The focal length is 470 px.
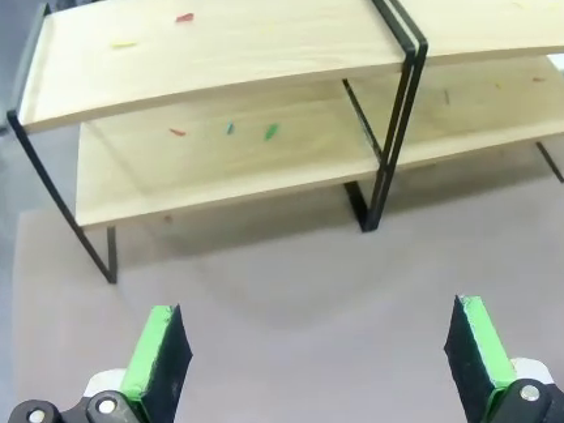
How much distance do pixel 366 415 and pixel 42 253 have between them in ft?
1.830

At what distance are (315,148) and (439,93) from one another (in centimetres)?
22.5

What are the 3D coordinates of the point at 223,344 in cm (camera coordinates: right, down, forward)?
(-8.2, 18.5, 64.5)

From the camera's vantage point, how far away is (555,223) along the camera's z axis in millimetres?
740

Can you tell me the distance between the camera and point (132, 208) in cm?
57.4

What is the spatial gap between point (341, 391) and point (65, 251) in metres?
0.478

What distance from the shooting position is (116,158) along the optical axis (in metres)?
0.616

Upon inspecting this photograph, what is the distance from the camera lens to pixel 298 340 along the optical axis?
25.50 inches

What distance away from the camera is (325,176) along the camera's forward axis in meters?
0.599

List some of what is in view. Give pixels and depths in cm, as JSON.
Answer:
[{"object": "brown table", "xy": [321, 260], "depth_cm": 71.3}]

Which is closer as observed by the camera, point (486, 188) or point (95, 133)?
point (95, 133)

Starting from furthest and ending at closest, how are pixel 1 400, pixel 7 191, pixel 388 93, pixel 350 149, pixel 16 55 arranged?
pixel 16 55
pixel 7 191
pixel 1 400
pixel 388 93
pixel 350 149

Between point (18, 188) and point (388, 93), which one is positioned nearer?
point (388, 93)

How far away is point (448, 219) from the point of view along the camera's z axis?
0.748 meters

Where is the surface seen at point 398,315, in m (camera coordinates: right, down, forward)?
(0.168, 0.152, 0.665)

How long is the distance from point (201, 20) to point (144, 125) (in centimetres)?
21.1

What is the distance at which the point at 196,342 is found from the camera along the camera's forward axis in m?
0.645

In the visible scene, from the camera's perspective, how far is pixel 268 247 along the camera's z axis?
0.727 meters
